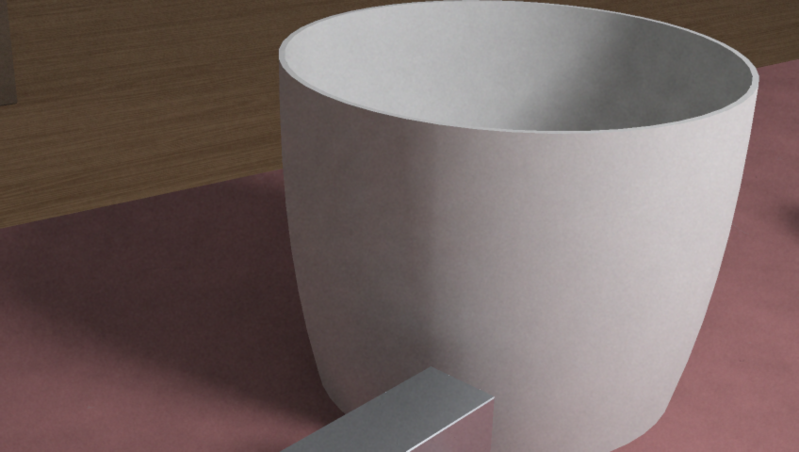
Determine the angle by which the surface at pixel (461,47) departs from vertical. roughly 2°
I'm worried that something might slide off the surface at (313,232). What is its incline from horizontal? roughly 86°
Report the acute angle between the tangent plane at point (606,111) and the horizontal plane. roughly 87°
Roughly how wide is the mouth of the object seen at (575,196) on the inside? roughly 24 centimetres
